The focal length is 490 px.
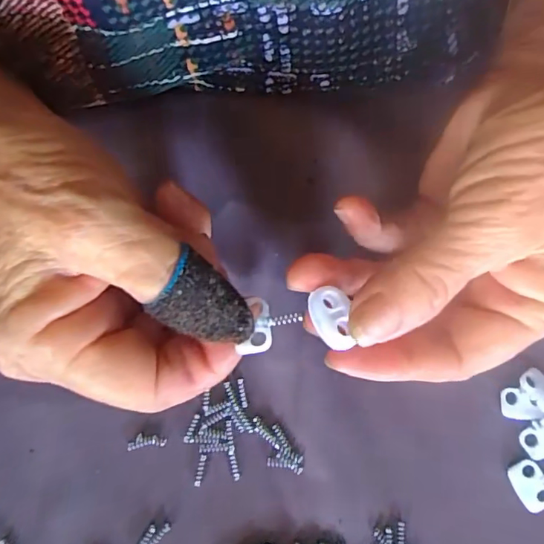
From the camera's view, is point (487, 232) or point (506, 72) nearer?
point (487, 232)

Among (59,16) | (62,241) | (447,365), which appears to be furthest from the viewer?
(59,16)

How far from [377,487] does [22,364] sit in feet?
0.452

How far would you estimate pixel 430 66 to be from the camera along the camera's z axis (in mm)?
214

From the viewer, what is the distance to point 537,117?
146 millimetres

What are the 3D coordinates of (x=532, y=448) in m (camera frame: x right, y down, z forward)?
(0.105, 0.071, 0.197)

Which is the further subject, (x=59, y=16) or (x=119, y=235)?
(x=59, y=16)

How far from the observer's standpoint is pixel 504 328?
164mm

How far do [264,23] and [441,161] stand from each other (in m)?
0.088

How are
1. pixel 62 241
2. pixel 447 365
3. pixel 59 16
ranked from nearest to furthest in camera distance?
1. pixel 62 241
2. pixel 447 365
3. pixel 59 16

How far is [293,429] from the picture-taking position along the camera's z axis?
0.643 ft

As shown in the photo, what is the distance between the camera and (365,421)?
0.647 feet

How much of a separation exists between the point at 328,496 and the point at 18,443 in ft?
0.406

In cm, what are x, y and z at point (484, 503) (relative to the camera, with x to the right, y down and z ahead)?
(8.5, 9.2, 19.6)

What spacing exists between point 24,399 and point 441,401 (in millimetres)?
169

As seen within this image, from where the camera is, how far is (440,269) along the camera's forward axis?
0.490ft

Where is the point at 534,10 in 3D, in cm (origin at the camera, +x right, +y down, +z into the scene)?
(9.9, -9.8, 18.4)

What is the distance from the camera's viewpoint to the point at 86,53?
197 millimetres

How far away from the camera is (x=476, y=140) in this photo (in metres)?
0.157

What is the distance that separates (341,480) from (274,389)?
4.3 centimetres

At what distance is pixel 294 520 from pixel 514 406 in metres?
0.100

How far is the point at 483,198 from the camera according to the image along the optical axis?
149 millimetres

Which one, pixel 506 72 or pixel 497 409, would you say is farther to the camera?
pixel 497 409
